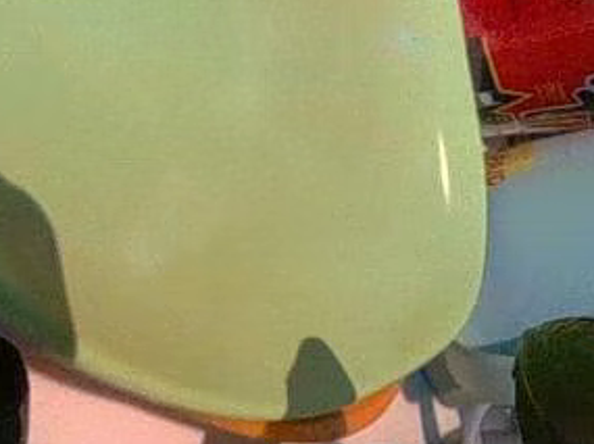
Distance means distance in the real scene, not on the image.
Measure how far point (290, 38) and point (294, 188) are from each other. 0.034 m.
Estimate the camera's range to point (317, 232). 0.164 m.
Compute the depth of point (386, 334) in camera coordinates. 0.172 m.
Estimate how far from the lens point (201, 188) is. 0.131 m.
